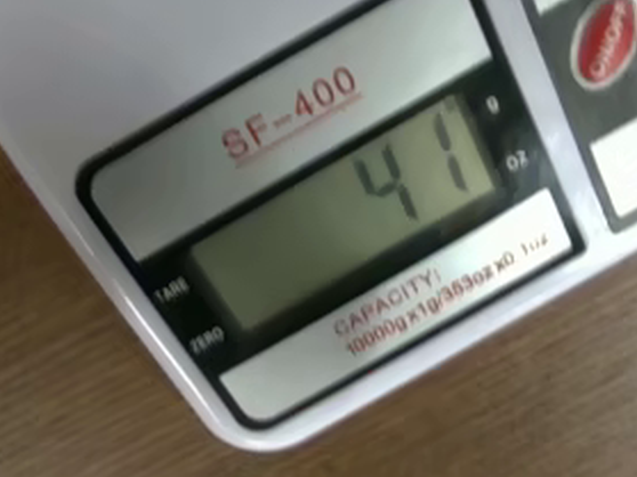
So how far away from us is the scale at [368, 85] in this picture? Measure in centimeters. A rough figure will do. 11 centimeters.
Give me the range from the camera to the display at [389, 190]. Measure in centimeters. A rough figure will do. 12 centimeters.
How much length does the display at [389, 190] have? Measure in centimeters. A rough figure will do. 5 centimeters.
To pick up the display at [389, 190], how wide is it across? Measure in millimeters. 17 millimeters.
